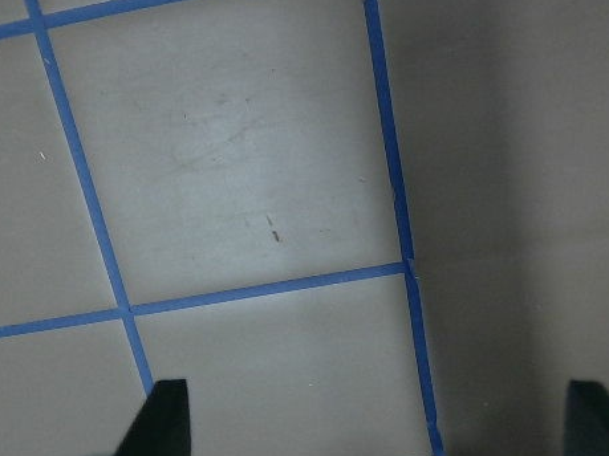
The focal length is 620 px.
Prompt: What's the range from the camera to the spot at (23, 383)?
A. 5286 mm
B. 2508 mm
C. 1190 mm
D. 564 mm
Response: D

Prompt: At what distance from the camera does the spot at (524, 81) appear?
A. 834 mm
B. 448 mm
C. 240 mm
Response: B

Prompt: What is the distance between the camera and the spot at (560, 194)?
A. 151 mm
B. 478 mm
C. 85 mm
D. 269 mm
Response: B

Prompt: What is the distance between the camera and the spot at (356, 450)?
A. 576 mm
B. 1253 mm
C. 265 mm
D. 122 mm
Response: A

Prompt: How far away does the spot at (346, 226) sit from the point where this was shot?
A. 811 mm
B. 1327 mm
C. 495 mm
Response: C

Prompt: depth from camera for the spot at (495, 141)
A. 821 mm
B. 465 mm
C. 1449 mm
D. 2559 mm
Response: B

